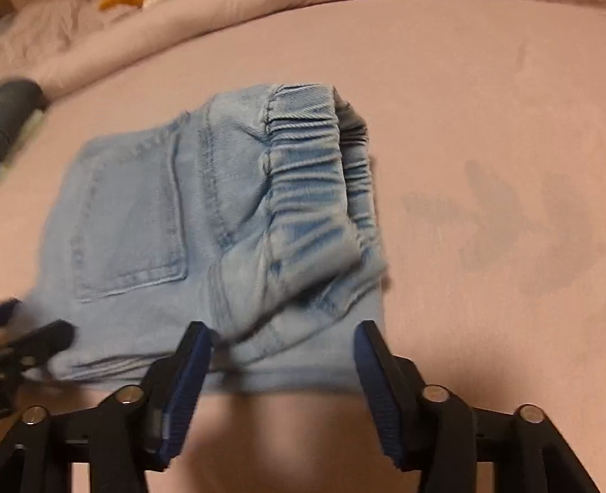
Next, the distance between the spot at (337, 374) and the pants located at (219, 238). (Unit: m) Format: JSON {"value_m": 0.071}
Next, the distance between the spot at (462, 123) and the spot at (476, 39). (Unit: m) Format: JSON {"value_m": 0.150}
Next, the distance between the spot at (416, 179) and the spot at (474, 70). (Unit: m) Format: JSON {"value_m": 0.136}
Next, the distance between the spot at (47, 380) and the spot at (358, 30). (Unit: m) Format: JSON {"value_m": 0.397}
